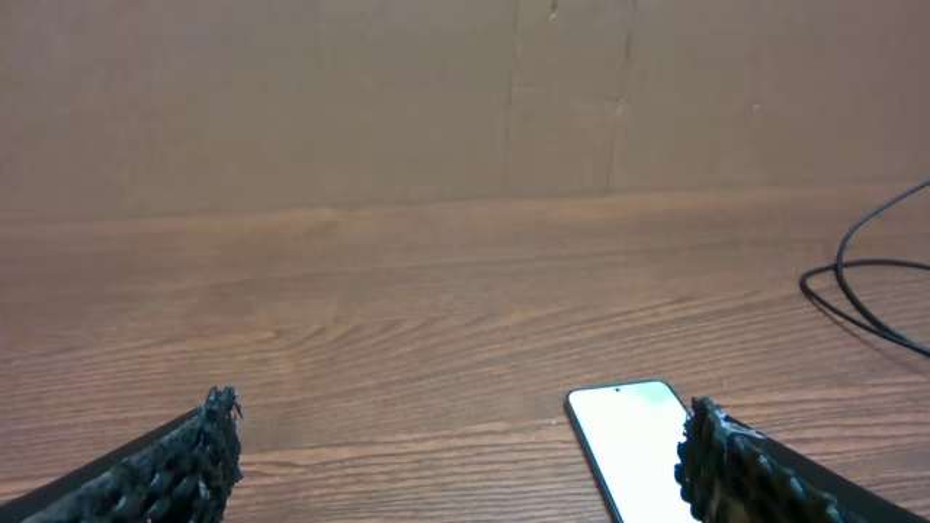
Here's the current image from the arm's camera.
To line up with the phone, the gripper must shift right.
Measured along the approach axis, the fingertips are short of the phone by 16.1 cm.
